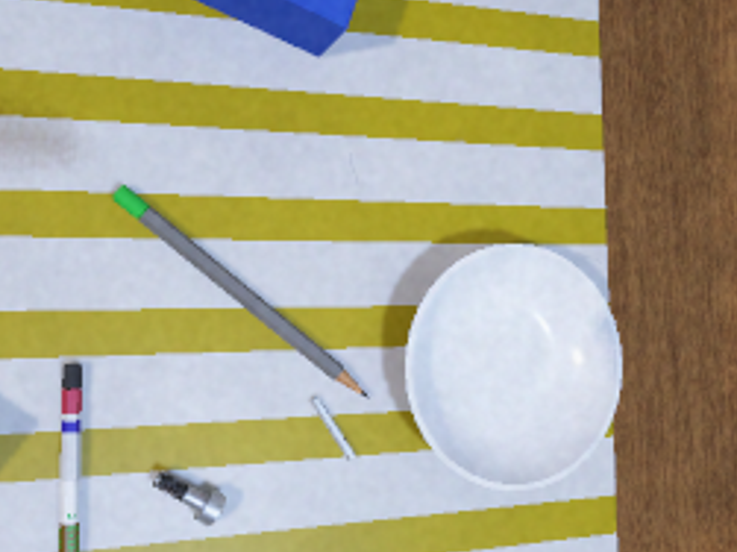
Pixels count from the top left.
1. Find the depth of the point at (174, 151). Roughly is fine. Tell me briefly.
Depth: 16 inches.
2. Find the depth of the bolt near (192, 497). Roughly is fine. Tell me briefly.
Depth: 15 inches.
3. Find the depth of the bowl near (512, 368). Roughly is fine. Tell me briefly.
Depth: 18 inches.
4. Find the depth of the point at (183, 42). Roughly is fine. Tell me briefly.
Depth: 16 inches.
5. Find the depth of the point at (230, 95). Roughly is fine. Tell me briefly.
Depth: 16 inches.
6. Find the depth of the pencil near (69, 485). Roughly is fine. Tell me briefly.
Depth: 15 inches.
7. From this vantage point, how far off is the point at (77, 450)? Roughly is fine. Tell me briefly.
15 inches from the camera.
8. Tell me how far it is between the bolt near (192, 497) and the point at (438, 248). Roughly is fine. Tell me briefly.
Roughly 7 inches.
